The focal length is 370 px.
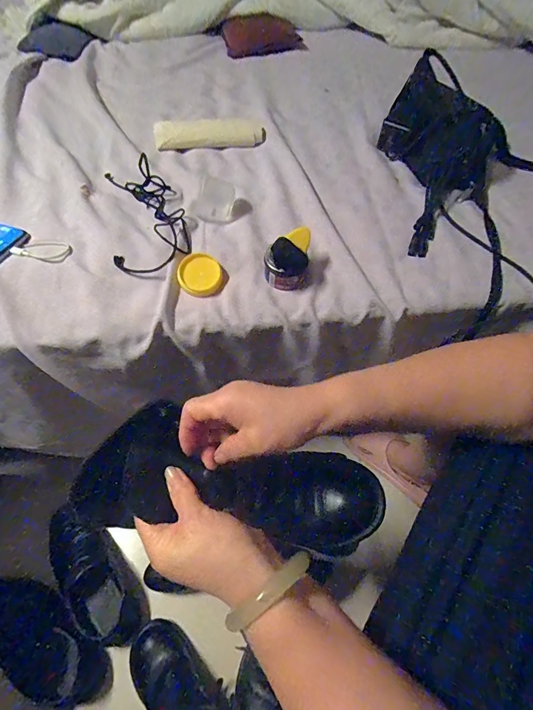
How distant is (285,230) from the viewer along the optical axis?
1.675 ft

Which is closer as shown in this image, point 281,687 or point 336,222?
point 281,687

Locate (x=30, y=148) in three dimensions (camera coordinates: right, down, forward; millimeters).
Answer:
(-390, -341, 603)

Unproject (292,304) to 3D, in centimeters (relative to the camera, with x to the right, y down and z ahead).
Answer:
(3.3, -6.5, 47.1)

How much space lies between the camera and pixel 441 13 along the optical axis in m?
0.76

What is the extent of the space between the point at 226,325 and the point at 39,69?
0.74 m

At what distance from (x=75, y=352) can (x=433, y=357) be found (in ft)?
1.39

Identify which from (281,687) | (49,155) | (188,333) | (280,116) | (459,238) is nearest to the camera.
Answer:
(281,687)

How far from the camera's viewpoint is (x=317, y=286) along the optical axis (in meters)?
0.48

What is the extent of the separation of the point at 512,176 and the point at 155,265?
559mm

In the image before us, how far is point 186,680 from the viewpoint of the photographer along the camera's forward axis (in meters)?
0.60

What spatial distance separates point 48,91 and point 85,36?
8.45 inches

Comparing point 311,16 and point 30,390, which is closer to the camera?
point 30,390

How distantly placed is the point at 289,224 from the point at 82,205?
0.29 metres

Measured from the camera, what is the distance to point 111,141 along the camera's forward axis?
62.1cm

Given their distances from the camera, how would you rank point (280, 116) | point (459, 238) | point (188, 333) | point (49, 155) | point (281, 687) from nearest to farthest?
point (281, 687), point (188, 333), point (459, 238), point (49, 155), point (280, 116)

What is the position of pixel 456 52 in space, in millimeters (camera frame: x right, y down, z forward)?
(408, -652, 786)

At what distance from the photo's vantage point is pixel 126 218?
1.716ft

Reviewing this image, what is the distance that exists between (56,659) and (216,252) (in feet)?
2.38

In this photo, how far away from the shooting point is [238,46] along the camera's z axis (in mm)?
918

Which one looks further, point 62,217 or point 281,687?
point 62,217

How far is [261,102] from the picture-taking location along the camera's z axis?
680 mm

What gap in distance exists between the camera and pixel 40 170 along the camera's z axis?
0.57m
